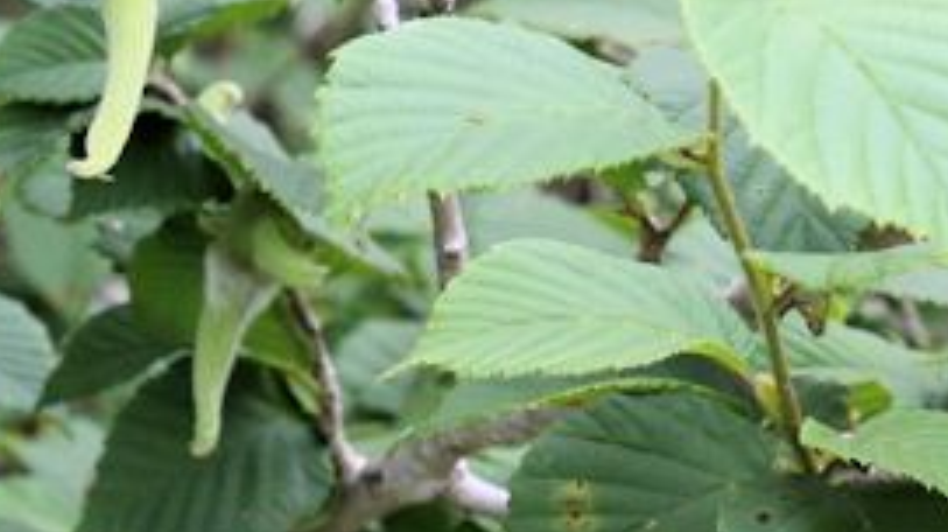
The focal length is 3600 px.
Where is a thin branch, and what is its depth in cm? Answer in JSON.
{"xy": [327, 393], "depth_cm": 74.2}
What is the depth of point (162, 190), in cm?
72.9
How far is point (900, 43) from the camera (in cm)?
53.7
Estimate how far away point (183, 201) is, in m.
0.729
